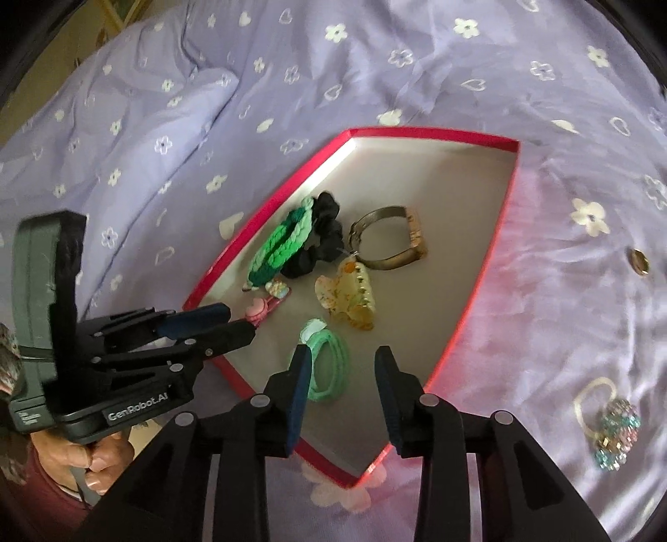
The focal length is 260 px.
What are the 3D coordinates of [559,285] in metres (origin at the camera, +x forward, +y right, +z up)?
(0.122, 0.145, 0.000)

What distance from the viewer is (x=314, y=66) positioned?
0.363 m

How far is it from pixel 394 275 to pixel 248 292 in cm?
12.6

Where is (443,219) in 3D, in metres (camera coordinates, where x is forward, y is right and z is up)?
(0.181, 0.080, 0.050)

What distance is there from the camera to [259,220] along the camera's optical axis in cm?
24.5

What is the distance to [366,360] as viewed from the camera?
14.7 cm

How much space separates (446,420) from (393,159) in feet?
0.829

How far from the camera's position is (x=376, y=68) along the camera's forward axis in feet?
1.040

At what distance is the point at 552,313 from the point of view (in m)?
0.116

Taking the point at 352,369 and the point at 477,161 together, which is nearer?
the point at 352,369

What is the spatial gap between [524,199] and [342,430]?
21.7 centimetres

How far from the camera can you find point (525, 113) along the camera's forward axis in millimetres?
193

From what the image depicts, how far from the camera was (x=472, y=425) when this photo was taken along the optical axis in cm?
6.7

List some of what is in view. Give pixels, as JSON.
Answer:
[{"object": "beaded sparkly hair tie", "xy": [612, 429]}, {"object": "mint hair tie", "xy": [329, 370]}]

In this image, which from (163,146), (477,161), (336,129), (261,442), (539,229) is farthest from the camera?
(163,146)

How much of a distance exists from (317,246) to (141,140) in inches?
22.86

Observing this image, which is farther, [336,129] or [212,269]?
[336,129]

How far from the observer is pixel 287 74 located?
0.402 m
